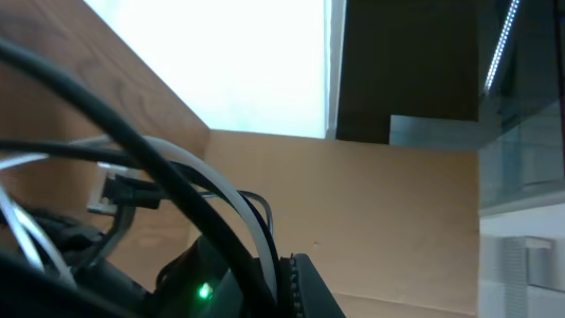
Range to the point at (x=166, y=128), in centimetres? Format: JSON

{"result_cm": 79.4}

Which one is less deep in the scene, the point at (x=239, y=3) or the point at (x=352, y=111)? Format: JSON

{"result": "point at (x=239, y=3)"}

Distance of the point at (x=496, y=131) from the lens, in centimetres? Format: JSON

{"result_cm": 293.8}

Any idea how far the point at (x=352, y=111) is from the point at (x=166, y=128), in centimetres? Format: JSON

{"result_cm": 53.3}

